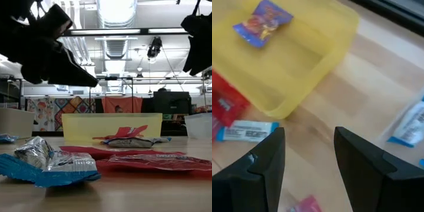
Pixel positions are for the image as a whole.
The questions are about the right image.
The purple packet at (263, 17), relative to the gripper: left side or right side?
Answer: Left, no doubt.
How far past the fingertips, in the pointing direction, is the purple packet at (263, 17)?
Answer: It's 28.0 centimeters.
